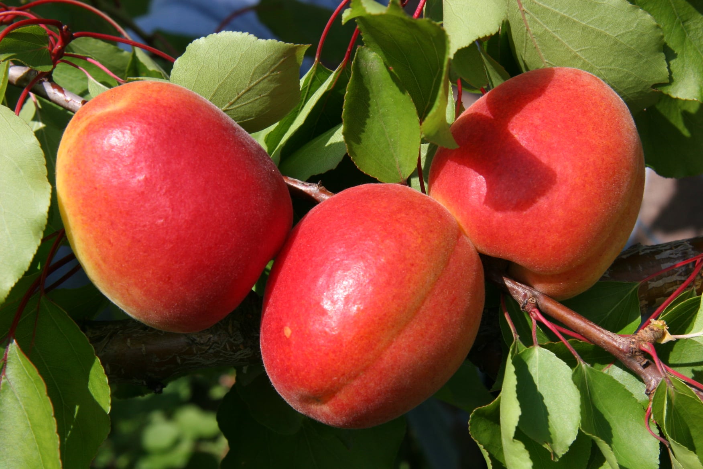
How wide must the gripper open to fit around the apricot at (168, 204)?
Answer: 51 mm.
